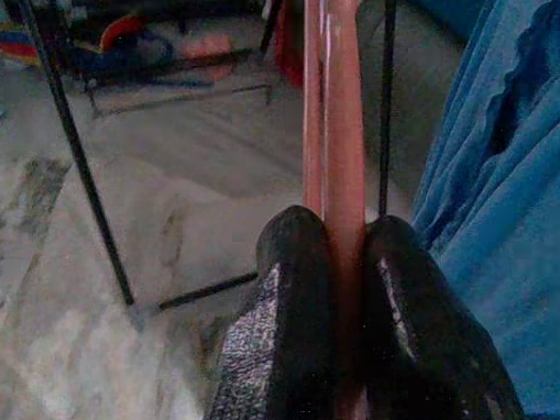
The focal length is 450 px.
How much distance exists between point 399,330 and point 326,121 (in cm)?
5.0

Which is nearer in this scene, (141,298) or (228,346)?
(228,346)

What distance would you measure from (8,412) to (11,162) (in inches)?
23.26

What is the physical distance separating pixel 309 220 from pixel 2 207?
1.11m

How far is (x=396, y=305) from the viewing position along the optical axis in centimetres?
6.4

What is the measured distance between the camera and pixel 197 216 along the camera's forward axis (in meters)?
1.05

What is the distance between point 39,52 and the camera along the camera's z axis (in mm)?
600

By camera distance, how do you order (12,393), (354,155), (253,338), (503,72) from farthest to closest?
(12,393) → (503,72) → (354,155) → (253,338)

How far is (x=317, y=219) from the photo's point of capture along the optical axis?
8.8cm

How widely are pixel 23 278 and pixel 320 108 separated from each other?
0.98 m

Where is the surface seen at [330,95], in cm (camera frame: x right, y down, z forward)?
(1.1, -2.5, 9.6)

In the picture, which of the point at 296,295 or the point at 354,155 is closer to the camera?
the point at 296,295

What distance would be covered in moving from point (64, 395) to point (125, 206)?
42.6cm

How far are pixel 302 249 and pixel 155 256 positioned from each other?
0.94m

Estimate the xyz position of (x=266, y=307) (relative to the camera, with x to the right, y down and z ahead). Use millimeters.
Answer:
(-2, 14, 65)

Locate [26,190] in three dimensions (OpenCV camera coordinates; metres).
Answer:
(-0.574, -0.043, 1.044)

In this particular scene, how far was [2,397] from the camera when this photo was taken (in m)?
0.77

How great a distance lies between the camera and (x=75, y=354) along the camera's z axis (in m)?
0.82

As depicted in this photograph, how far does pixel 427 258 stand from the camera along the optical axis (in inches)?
2.87

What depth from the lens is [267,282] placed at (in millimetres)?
70

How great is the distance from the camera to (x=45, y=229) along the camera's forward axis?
0.98 meters

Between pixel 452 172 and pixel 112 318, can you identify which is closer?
pixel 452 172

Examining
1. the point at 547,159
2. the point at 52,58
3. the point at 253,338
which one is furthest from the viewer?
the point at 52,58
